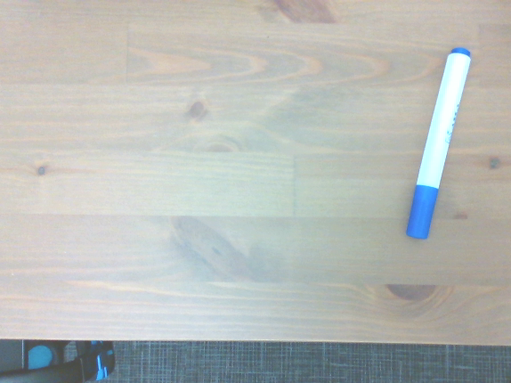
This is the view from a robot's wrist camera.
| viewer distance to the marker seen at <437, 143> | 367 mm |
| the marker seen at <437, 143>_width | 15 mm |
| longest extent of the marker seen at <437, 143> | 134 mm |
